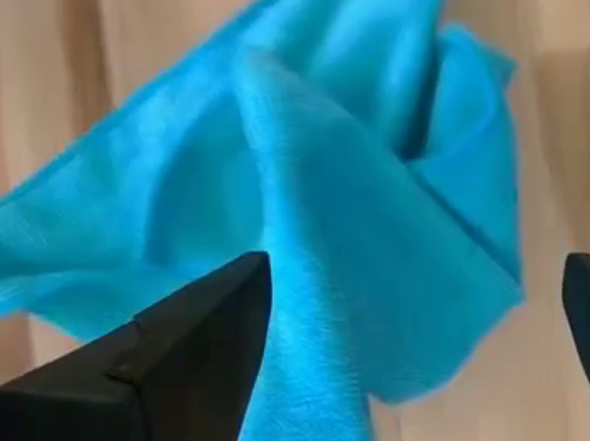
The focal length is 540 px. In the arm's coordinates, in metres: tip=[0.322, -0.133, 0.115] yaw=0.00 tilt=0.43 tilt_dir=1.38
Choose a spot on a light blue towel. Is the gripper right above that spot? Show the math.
Light blue towel: pixel (313, 147)
Going straight down, the gripper lands at: (383, 258)
Offset right in the picture ≈ -0.025 m
Offset up in the picture ≈ 0.037 m
Picture right, in the arm's axes = (cos(yaw), sin(yaw)) = (cos(0.00), sin(0.00)) = (1.000, 0.000)
Picture up, in the arm's axes = (-sin(yaw), cos(yaw)) = (0.000, 1.000)
Move = offset right × picture right + offset up × picture up = -0.025 × (1.000, 0.000) + 0.037 × (0.000, 1.000) = (-0.025, 0.037) m
Goal = tip + move = (0.322, -0.133) + (-0.025, 0.037) = (0.297, -0.096) m
Distance to move = √((-0.025)² + 0.037²) = 0.045 m
Lined up (within 0.02 m)? 0.045 ≥ 0.02, so no
